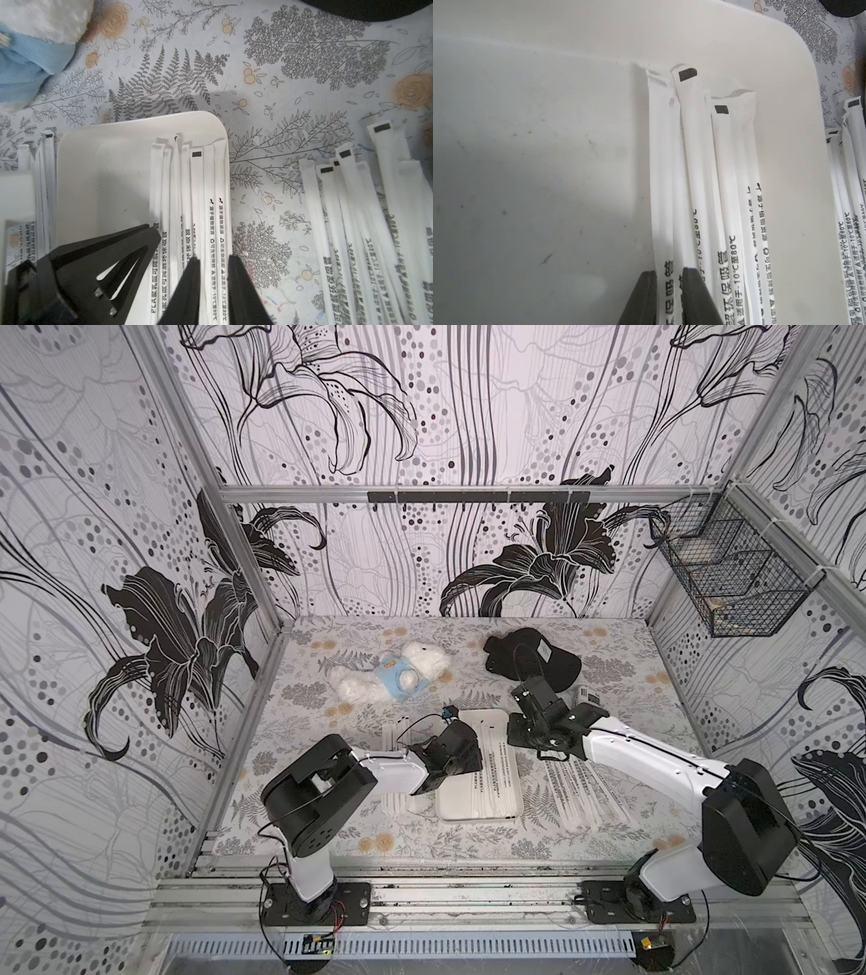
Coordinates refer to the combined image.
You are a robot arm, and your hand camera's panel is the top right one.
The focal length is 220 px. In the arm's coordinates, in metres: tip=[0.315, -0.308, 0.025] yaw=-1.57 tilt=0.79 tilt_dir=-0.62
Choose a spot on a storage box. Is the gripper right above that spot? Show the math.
Storage box: pixel (484, 159)
Spot straight below the gripper: (662, 276)
Gap right in the picture ≈ -0.067 m
Gap up in the picture ≈ 0.045 m
Picture right, in the arm's axes = (cos(yaw), sin(yaw)) = (cos(-1.57), sin(-1.57)) = (0.001, -1.000)
Picture up, in the arm's axes = (-sin(yaw), cos(yaw)) = (1.000, 0.001)
Move = gap right × picture right + gap up × picture up = -0.067 × (0.001, -1.000) + 0.045 × (1.000, 0.001) = (0.045, 0.067) m
Goal = tip + move = (0.315, -0.308) + (0.045, 0.067) = (0.360, -0.241) m
Length of the move = √(0.045² + 0.067²) = 0.081 m
Lined up (within 0.02 m)? 0.081 ≥ 0.02, so no
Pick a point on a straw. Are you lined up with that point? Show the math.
Straw: pixel (660, 194)
Spot straight below the gripper: (662, 276)
Gap right in the picture ≈ 0.000 m
Gap up in the picture ≈ 0.034 m
Picture right, in the arm's axes = (cos(yaw), sin(yaw)) = (cos(-1.57), sin(-1.57)) = (0.001, -1.000)
Picture up, in the arm's axes = (-sin(yaw), cos(yaw)) = (1.000, 0.001)
Move = gap right × picture right + gap up × picture up = 0.000 × (0.001, -1.000) + 0.034 × (1.000, 0.001) = (0.034, 0.000) m
Goal = tip + move = (0.315, -0.308) + (0.034, 0.000) = (0.349, -0.308) m
Length of the move = √(0.034² + 0.000²) = 0.034 m
Lined up (within 0.02 m)? 0.034 ≥ 0.02, so no
